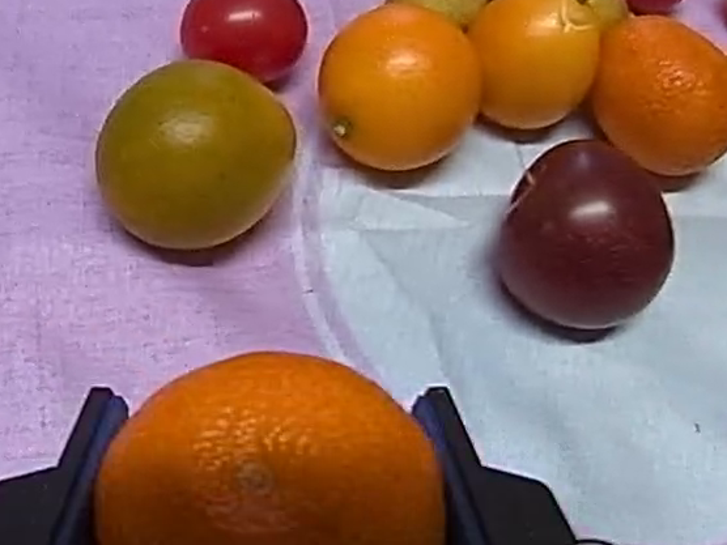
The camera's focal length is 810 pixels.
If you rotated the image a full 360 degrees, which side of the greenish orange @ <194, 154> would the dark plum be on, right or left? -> right
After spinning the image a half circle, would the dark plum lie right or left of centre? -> left
